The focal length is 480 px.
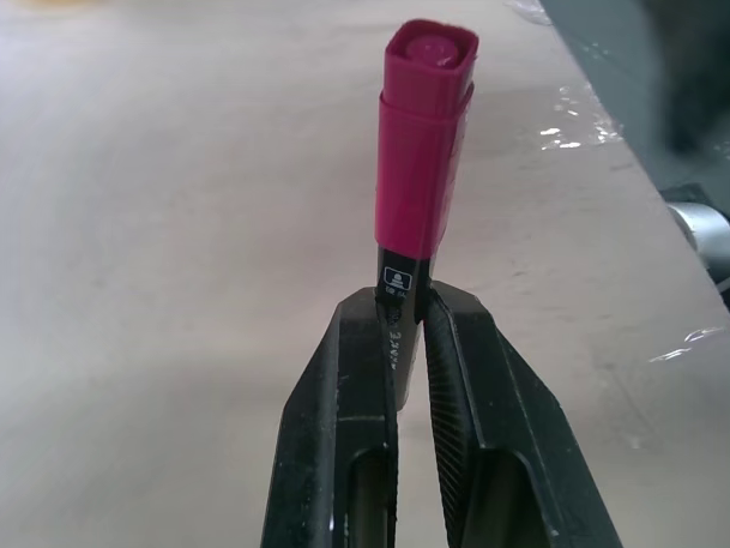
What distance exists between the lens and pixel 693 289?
0.202 meters

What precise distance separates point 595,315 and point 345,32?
0.673ft

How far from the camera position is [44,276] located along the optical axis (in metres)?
0.190

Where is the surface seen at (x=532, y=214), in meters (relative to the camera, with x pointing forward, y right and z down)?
(0.216, 0.076, -0.027)

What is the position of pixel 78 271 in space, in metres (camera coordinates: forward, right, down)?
(0.192, -0.118, -0.001)

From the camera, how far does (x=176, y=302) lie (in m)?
0.187

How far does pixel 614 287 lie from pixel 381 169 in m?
0.162

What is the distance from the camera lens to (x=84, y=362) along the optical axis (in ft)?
0.570

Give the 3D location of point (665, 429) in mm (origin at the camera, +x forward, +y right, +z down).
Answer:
(172, 110, 57)

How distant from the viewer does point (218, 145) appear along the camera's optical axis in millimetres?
227

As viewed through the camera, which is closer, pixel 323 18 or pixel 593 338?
pixel 593 338

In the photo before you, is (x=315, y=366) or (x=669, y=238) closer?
(x=315, y=366)

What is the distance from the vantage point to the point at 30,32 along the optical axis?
0.869ft

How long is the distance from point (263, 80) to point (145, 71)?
0.211 ft

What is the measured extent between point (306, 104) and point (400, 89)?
0.188m

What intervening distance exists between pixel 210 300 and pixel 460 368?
14.0 centimetres

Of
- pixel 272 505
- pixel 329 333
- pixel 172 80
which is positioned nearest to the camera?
pixel 272 505

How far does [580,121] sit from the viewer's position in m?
0.250

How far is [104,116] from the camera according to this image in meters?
0.234

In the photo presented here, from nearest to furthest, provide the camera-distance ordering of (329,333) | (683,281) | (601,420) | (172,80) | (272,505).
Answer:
(272,505), (329,333), (601,420), (683,281), (172,80)

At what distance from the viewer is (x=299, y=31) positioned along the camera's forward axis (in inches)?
10.73

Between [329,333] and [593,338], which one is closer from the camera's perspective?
[329,333]

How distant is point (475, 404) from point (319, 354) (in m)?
0.025
